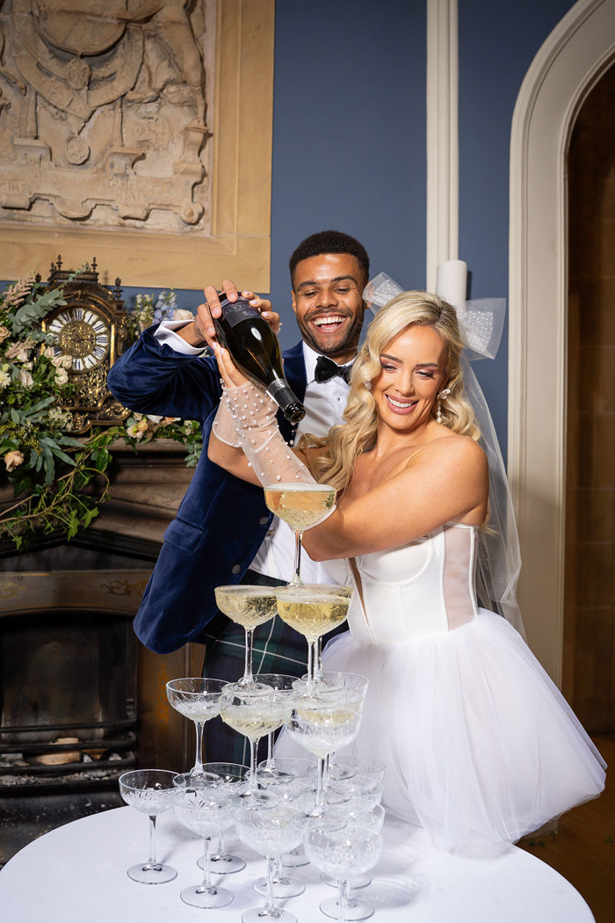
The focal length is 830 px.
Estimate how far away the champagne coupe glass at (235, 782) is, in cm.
126.0
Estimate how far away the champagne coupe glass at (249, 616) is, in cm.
123.0
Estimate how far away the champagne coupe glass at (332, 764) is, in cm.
122.9
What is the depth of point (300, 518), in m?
1.15
